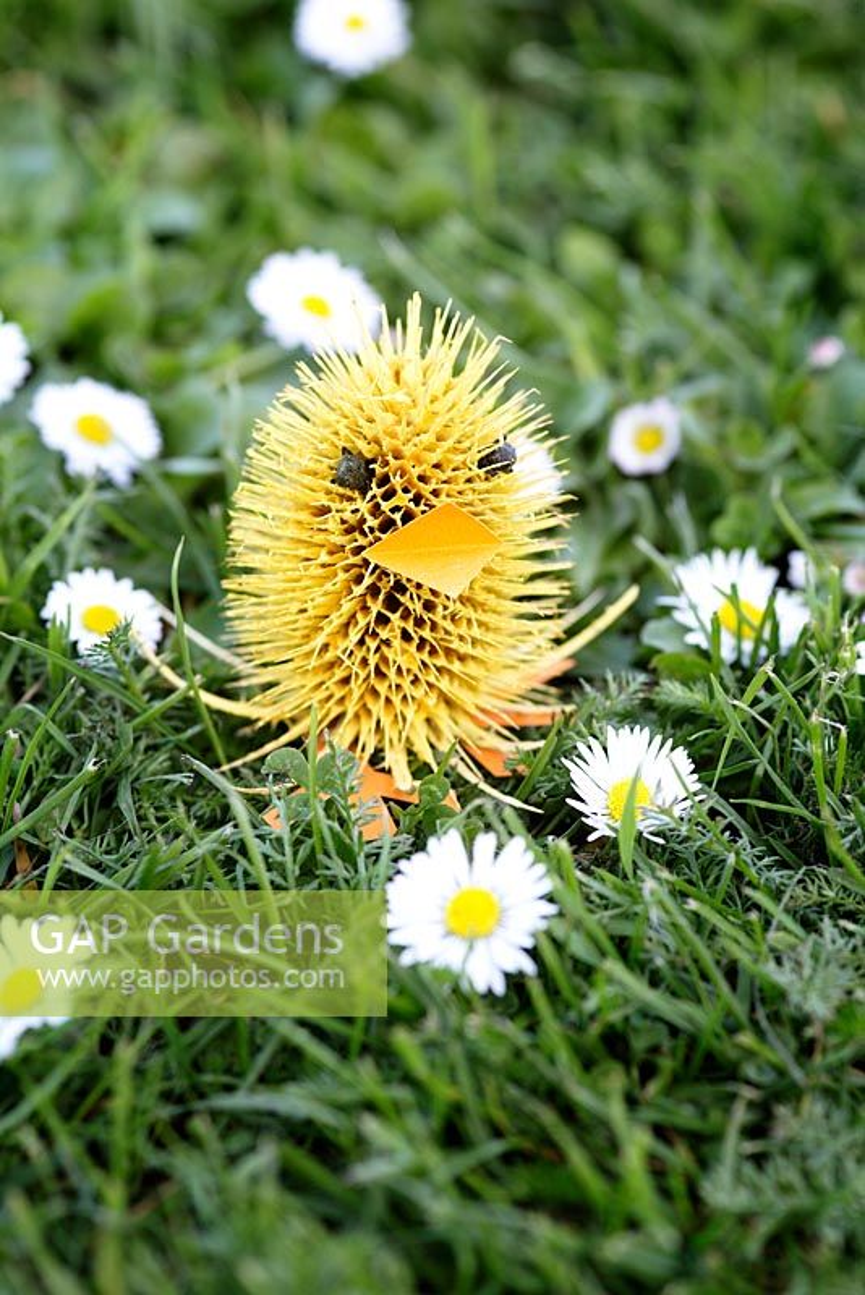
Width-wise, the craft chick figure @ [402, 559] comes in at 52mm.
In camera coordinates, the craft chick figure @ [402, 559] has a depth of 243mm.
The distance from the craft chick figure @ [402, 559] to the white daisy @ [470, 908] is 44mm.
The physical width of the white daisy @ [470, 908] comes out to 20mm.
